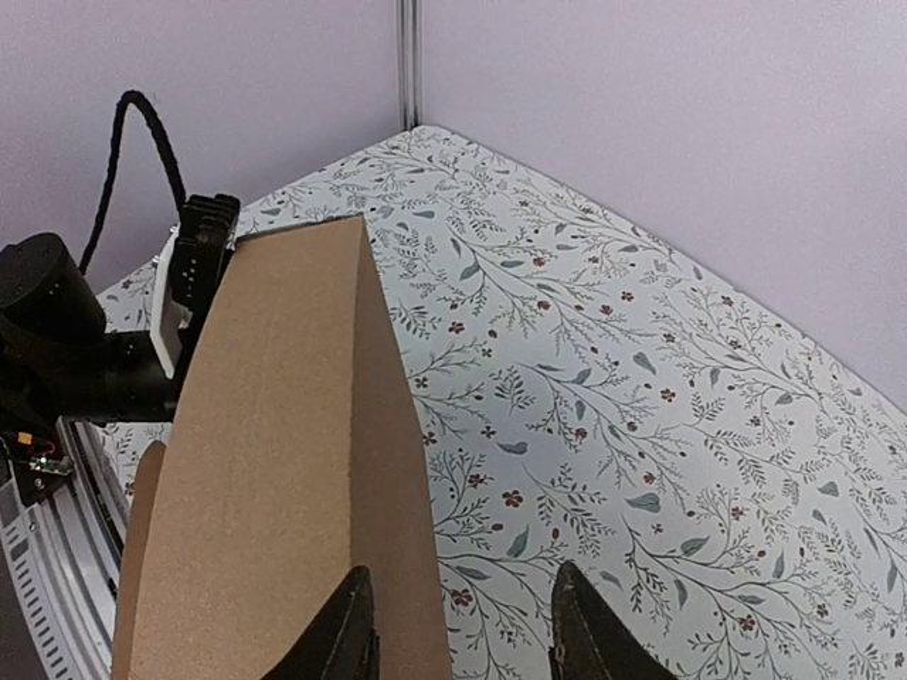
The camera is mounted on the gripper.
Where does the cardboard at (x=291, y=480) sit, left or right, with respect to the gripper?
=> I'm going with left.
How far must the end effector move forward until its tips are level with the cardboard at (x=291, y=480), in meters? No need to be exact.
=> 0.03 m ahead.
